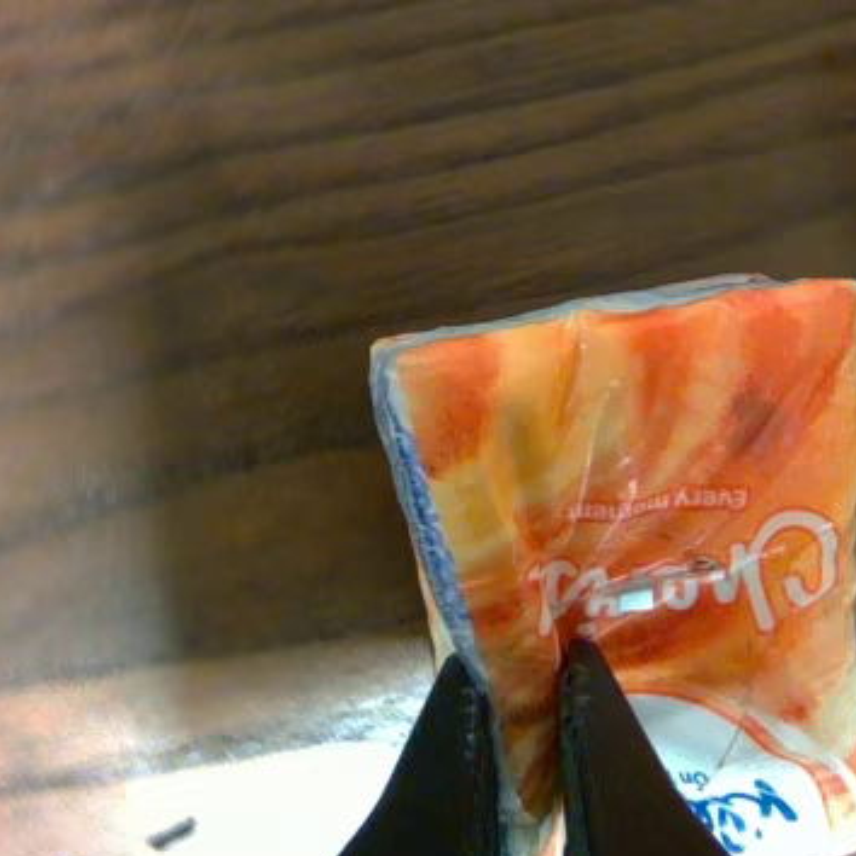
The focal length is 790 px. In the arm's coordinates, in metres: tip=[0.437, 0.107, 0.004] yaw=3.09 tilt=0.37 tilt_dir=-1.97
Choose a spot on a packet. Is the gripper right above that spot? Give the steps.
Packet: at (622, 431)
Where the gripper would land: (504, 720)
Offset right in the picture ≈ 0.013 m
Offset up in the picture ≈ 0.036 m
Picture right, in the arm's axes = (cos(yaw), sin(yaw)) = (cos(3.09), sin(3.09)) = (-0.999, 0.052)
Picture up, in the arm's axes = (-sin(yaw), cos(yaw)) = (-0.052, -0.999)
Move = offset right × picture right + offset up × picture up = 0.013 × (-0.999, 0.052) + 0.036 × (-0.052, -0.999) = (-0.015, -0.035) m
New position = tip + move = (0.437, 0.107) + (-0.015, -0.035) = (0.422, 0.072) m
Length of the move = √((-0.015)² + (-0.035)²) = 0.038 m
Lined up (within 0.02 m)? 0.038 ≥ 0.02, so no
